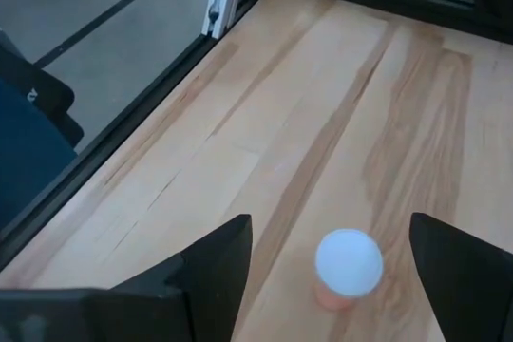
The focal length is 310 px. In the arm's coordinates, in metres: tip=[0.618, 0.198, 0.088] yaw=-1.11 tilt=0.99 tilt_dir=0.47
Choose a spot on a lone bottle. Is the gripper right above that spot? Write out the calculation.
Lone bottle: at (349, 266)
Going straight down, the gripper lands at: (318, 243)
Gap right in the image ≈ 0.011 m
Gap up in the image ≈ -0.010 m
Image right, in the arm's axes = (cos(yaw), sin(yaw)) = (cos(-1.11), sin(-1.11)) = (0.445, -0.896)
Image up, in the arm's axes = (-sin(yaw), cos(yaw)) = (0.896, 0.445)
Move = gap right × image right + gap up × image up = 0.011 × (0.445, -0.896) + (-0.010) × (0.896, 0.445) = (-0.004, -0.014) m
Goal = tip + move = (0.618, 0.198) + (-0.004, -0.014) = (0.614, 0.184) m
Length of the move = √((-0.004)² + (-0.014)²) = 0.015 m
Lined up (within 0.02 m)? 0.015 < 0.02, so yes
